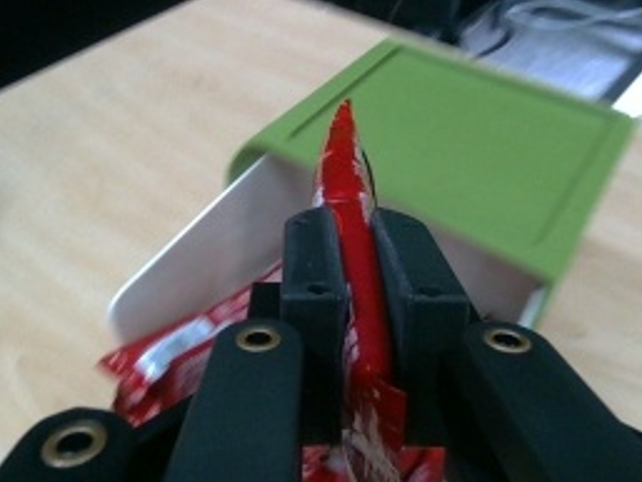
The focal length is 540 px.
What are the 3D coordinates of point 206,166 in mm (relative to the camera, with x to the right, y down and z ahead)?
(-93, -60, 431)

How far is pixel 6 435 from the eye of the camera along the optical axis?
278 mm

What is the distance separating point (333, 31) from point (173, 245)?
0.45 m

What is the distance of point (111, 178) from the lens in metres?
0.42

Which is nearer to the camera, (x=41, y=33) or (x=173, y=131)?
(x=173, y=131)

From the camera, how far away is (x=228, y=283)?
0.890ft

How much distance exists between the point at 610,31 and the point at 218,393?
226.8cm

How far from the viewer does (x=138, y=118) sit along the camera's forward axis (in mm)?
476

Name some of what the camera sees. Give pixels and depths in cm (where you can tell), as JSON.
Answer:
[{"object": "red packet", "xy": [350, 198]}, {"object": "green box", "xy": [465, 156], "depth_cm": 24.2}]

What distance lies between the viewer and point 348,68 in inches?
11.30

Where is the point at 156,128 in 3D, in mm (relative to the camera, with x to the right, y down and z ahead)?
(-144, -98, 464)

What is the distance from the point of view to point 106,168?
1.399 feet

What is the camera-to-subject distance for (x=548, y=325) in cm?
33.2

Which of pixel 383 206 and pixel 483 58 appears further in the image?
pixel 483 58

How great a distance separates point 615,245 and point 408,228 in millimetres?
337

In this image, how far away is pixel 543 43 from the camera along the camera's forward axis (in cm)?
188.1

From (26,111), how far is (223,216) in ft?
1.14

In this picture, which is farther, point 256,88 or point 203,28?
point 203,28
